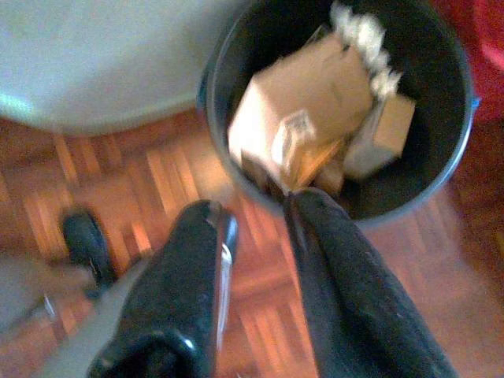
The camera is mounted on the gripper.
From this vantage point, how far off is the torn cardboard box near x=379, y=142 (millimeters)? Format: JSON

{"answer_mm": 405}

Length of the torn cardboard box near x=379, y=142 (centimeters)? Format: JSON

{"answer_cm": 13.9}

